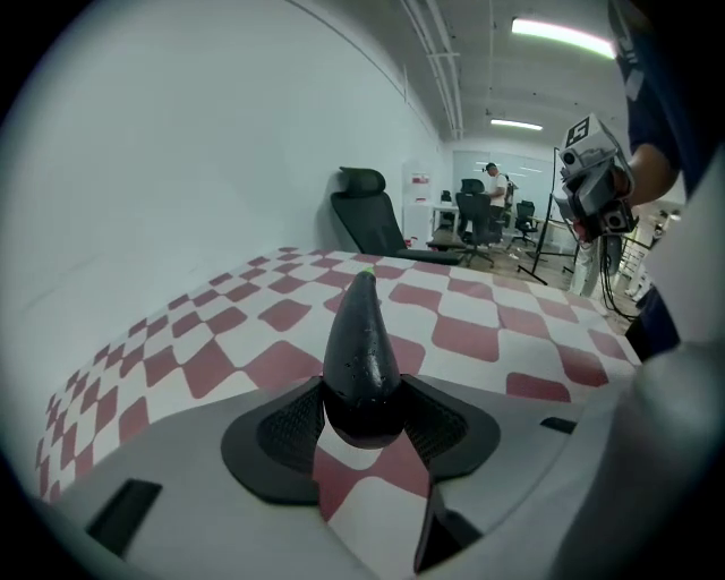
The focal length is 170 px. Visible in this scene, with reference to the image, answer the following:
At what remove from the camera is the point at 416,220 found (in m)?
1.725

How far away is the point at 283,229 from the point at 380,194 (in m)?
0.698

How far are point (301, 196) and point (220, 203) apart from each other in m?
0.351

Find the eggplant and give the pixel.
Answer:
[359, 340]

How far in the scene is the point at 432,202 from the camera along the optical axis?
5.672 ft

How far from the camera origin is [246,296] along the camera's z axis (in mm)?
333

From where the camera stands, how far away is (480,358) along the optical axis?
0.166 m

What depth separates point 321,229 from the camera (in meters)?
0.827

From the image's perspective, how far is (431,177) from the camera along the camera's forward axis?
5.188 feet

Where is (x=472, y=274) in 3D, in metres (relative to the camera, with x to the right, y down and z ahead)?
(0.245, -0.036, 0.343)

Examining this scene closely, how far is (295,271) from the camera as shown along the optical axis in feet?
1.397

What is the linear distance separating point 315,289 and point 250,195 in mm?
474

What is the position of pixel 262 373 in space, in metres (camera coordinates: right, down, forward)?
(-0.117, 0.096, 0.170)

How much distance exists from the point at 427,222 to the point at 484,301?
168.2 centimetres

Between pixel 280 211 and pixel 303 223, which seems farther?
pixel 303 223

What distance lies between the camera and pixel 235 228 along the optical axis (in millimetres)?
474

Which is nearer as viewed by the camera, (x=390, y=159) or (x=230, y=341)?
(x=230, y=341)

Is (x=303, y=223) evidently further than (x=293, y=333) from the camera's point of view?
Yes
